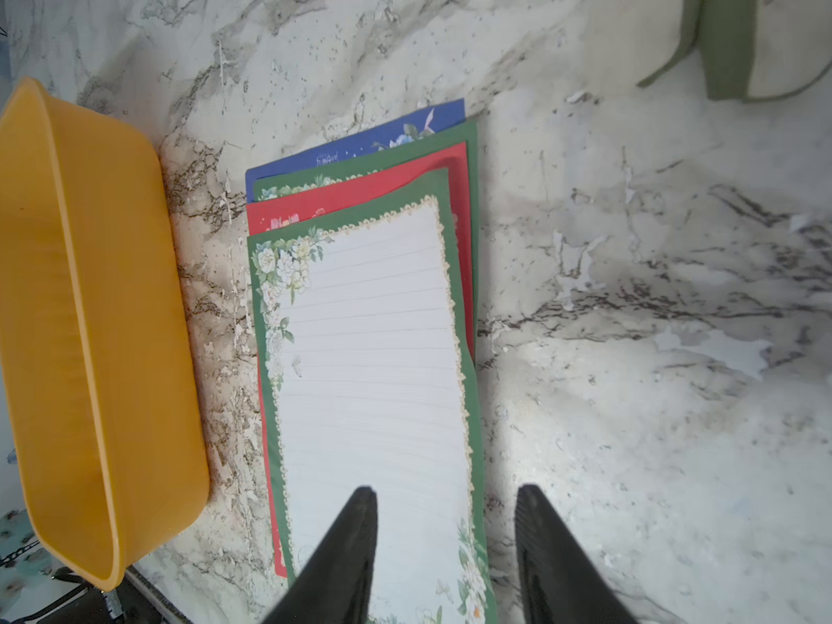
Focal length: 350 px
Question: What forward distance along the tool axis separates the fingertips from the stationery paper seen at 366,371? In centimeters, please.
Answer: roughly 10.5 cm

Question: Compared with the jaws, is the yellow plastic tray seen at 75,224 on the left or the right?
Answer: left

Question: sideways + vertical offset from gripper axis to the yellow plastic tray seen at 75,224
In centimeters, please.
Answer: left by 24.4 cm, then up by 3.1 cm

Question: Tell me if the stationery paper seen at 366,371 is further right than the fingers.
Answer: no

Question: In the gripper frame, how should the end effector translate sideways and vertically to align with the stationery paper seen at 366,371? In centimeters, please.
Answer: left by 4.2 cm, then down by 3.4 cm

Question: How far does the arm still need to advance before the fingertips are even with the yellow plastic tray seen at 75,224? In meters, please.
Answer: roughly 0.168 m

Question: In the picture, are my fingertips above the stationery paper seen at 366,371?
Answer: no

